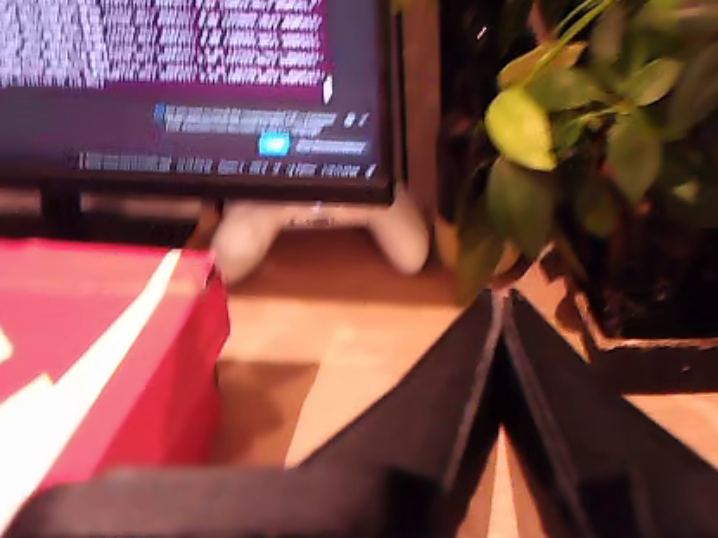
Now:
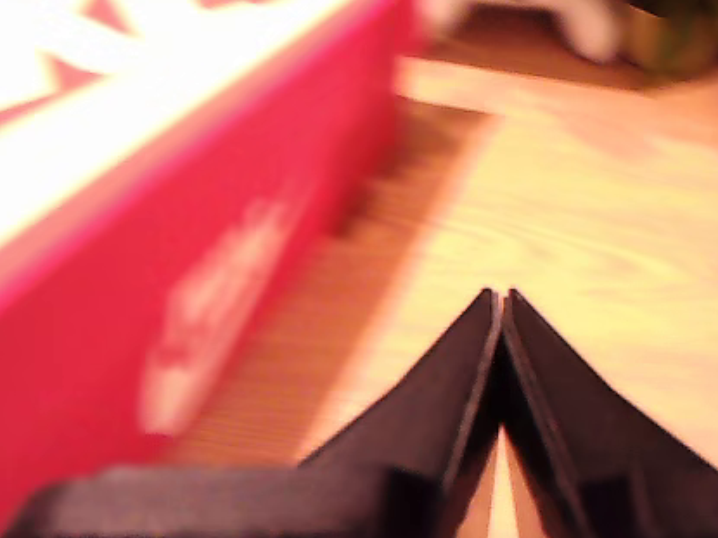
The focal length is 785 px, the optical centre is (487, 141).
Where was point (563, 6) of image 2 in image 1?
[374, 224]
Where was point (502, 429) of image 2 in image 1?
on the gripper
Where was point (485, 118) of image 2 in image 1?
[307, 373]
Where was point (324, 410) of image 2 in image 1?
out of view
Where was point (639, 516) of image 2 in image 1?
on the gripper
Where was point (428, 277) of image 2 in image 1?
out of view
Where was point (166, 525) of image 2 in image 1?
on the gripper
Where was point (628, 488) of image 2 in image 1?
on the gripper
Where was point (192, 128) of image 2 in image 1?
out of view
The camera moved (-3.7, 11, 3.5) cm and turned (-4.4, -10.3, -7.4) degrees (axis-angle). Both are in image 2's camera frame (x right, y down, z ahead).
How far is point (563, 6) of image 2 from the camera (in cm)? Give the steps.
Match in image 1: (374, 224)
Lens distortion: small
Corrected for the turn = (374, 224) rotated by (4.4, 10.3, 7.4) degrees = (510, 157)
Parallax in y = 157 - 6 = 151 px
Pixels from centre = 157 - 141 = 16 px
Depth = (focal length * move down - pixels from centre * move ahead) / parallax = (785 * 11 - 16 * 3.5) / 151 = (8635 - 56) / 151 = 8579 / 151 = 56.8 cm
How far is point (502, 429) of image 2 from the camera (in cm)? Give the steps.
Match in image 1: it moves with the camera, so can't triangulate
Depth: about 11.7 cm
